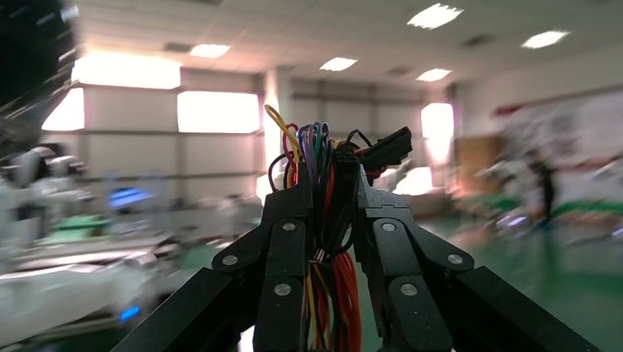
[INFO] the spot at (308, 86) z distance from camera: 25.6 ft
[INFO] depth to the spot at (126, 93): 21.1 ft
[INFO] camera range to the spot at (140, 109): 21.4 ft
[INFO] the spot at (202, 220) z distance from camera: 22.2 ft
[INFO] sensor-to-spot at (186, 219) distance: 21.8 ft
